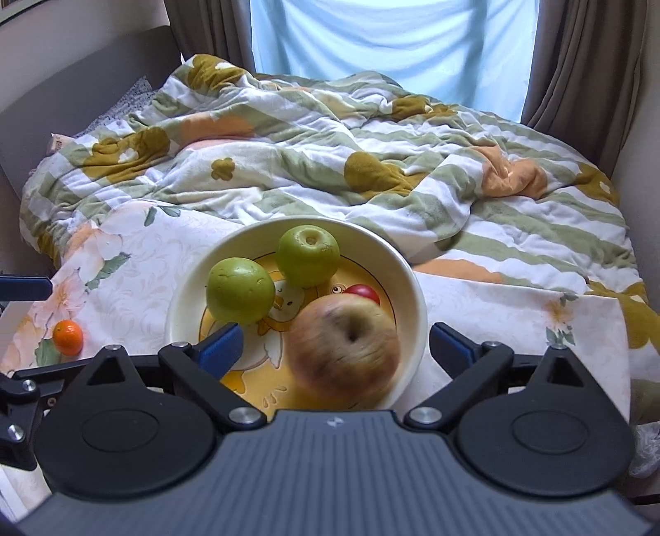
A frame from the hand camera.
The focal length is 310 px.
What's the grasp width for the brownish apple @ x=345, y=346? Use centimeters. Round it.
Answer: around 7 cm
I'm trying to figure out if the brownish apple @ x=345, y=346 or the striped quilt @ x=477, y=196 is closer to the camera. Which?
Answer: the brownish apple
